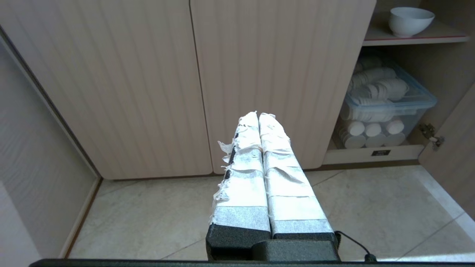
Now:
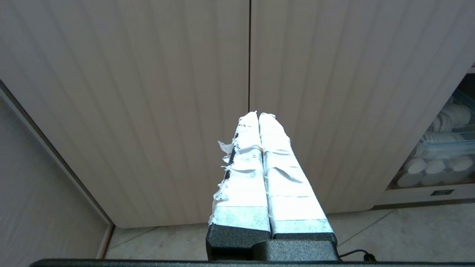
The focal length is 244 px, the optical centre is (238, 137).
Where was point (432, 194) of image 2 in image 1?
[372, 154]
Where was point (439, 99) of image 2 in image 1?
[348, 59]
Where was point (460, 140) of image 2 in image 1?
[388, 104]
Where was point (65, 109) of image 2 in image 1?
[56, 61]
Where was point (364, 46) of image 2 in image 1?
[277, 12]
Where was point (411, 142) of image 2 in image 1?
[337, 99]
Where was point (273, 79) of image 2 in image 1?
[213, 39]
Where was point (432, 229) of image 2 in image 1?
[372, 185]
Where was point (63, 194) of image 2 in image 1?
[56, 142]
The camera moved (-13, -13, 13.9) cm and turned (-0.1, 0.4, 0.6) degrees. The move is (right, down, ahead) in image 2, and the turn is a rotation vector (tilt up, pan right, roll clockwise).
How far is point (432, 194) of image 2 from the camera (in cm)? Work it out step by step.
Match in image 1: (372, 154)
Lens distortion: small
Without the rotation = (372, 154) rotated by (0.1, -0.4, -0.6) degrees = (370, 152)
Disparity in x = 370 - 432 = -62 px
Pixels from centre = 370 - 238 = 132 px
Depth = (focal length · move right - pixels from centre · move ahead) / disparity = (244 · (-13) - 132 · 13.9) / (-62) = (-3172 - 1834.8) / (-62) = -5006.8 / (-62) = 80.8 cm
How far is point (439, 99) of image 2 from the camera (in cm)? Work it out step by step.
Match in image 1: (348, 59)
Lens distortion: small
Without the rotation = (348, 59) rotated by (0.1, -0.4, -0.6) degrees = (345, 58)
Disparity in x = 345 - 439 = -94 px
Pixels from centre = 345 - 238 = 107 px
Depth = (focal length · move right - pixels from centre · move ahead) / disparity = (244 · (-13) - 107 · 13.9) / (-94) = (-3172 - 1487.3) / (-94) = -4659.3 / (-94) = 49.6 cm
